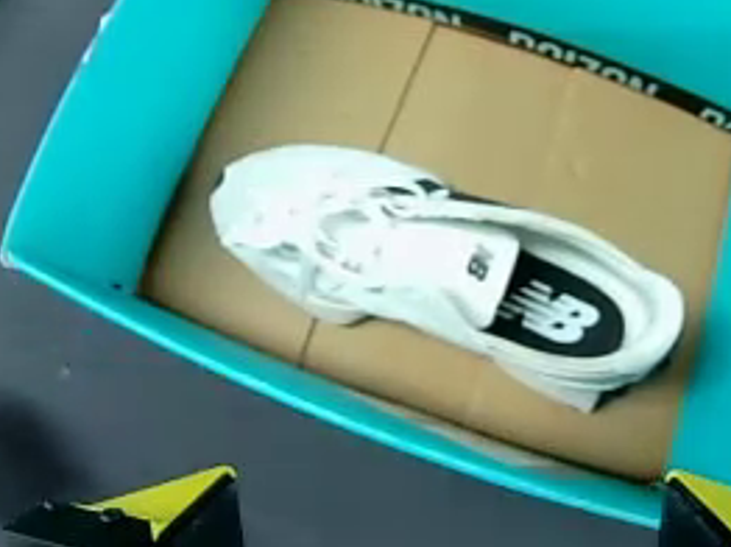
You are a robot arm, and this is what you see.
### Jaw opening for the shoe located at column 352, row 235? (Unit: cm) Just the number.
7.1

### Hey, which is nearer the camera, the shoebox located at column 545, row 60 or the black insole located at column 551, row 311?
black insole

